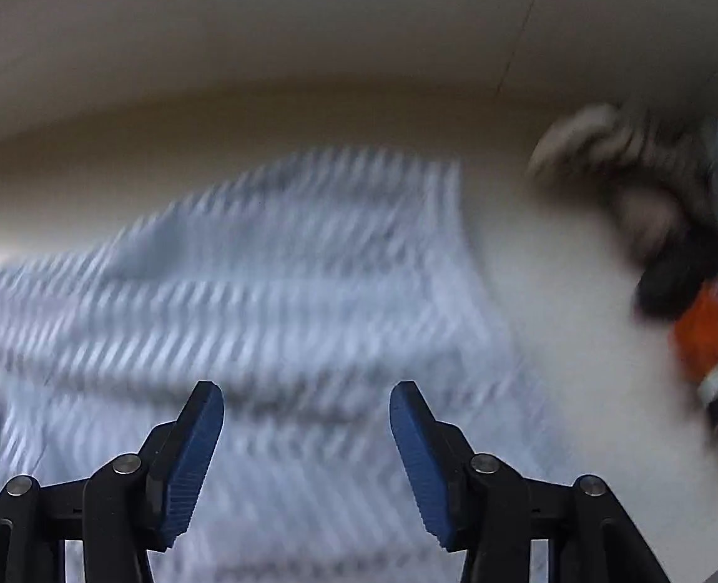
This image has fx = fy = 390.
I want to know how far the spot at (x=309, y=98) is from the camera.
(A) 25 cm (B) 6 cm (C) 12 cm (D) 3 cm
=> A
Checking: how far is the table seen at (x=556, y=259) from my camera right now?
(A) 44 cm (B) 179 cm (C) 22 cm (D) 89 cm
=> C
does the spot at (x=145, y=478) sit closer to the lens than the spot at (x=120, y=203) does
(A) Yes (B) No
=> A
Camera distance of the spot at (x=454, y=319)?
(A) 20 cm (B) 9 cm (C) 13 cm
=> A
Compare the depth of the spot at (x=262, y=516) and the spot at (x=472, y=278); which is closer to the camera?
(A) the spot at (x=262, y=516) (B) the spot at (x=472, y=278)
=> A
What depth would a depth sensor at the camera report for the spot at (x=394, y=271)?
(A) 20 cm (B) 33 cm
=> A
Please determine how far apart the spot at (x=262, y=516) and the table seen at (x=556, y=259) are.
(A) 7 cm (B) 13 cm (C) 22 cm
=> C
